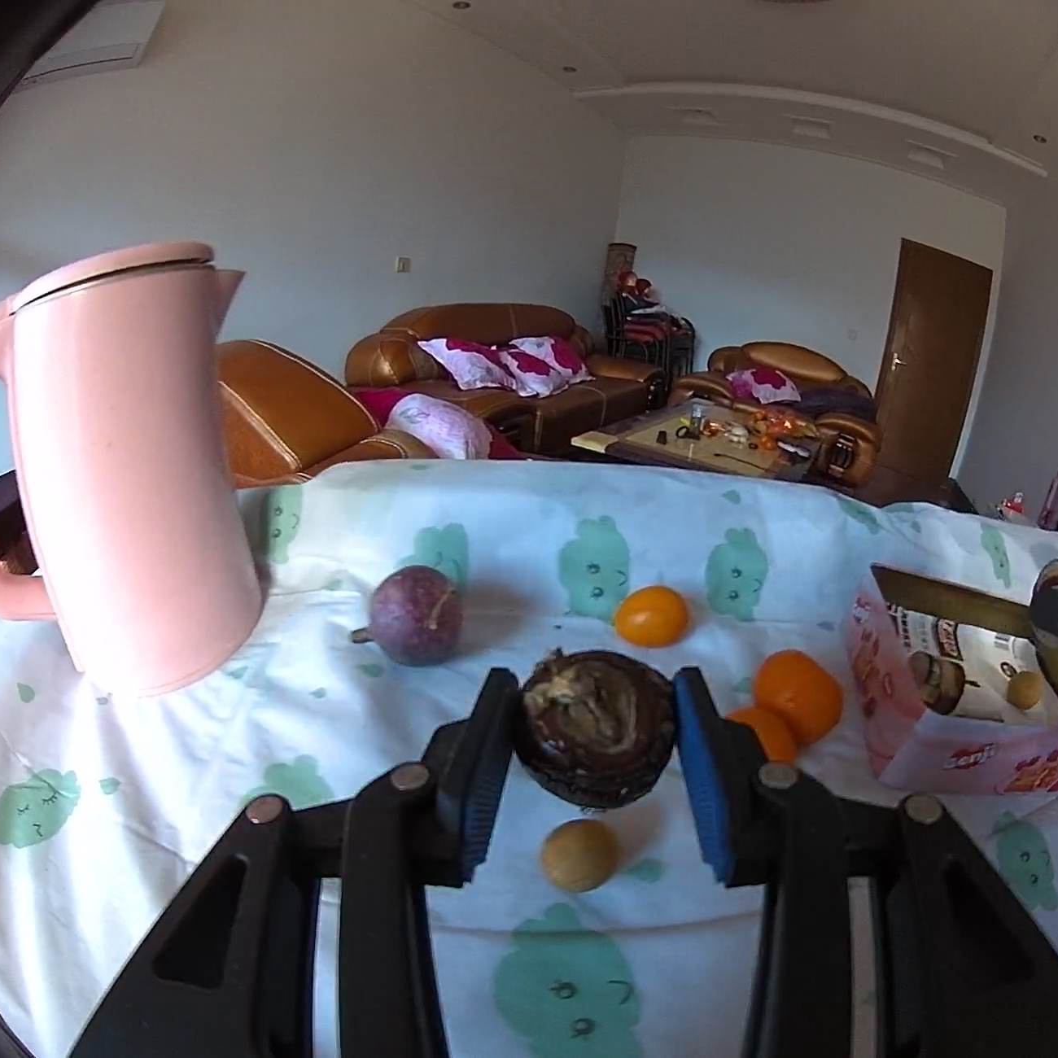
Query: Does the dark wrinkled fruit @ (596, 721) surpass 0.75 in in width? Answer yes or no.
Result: Yes
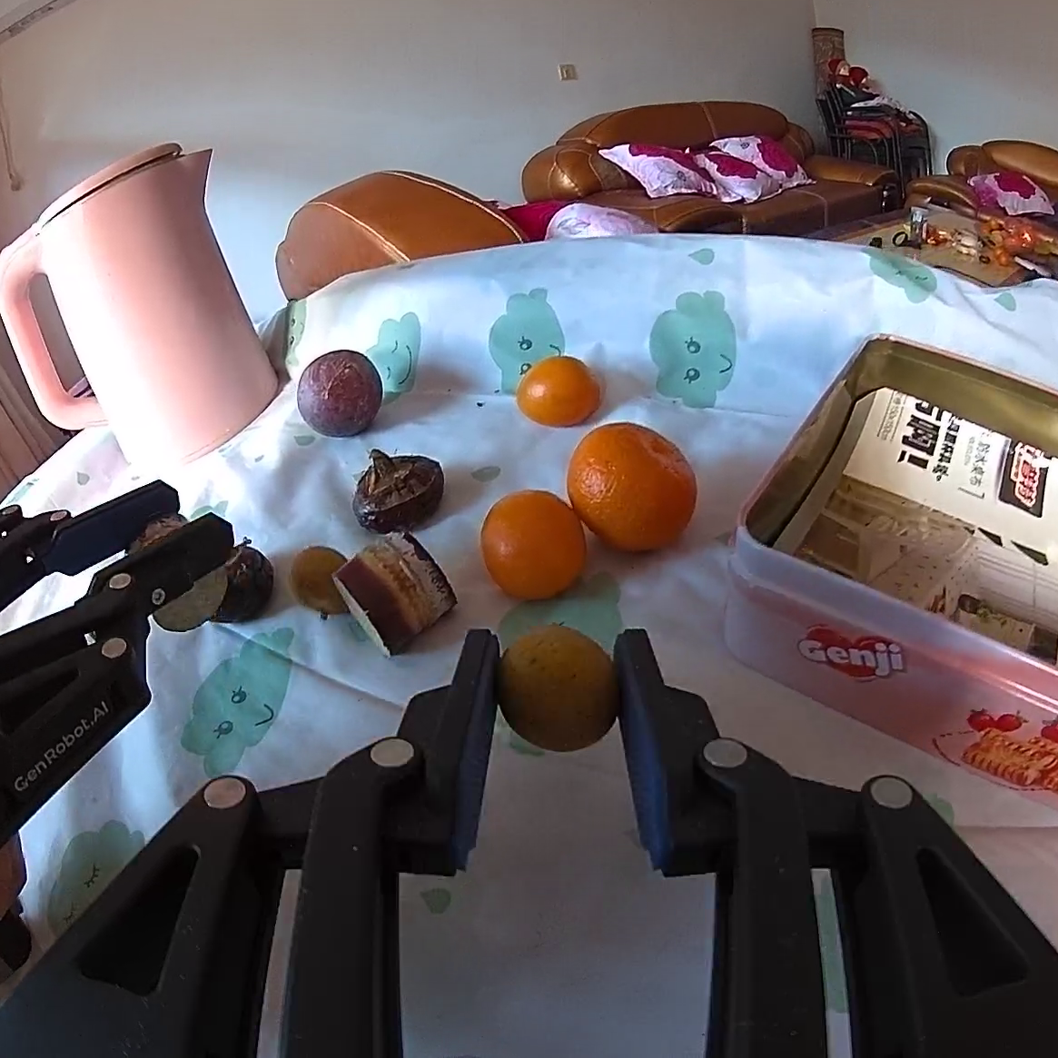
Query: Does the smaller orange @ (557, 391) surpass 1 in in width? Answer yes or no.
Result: Yes
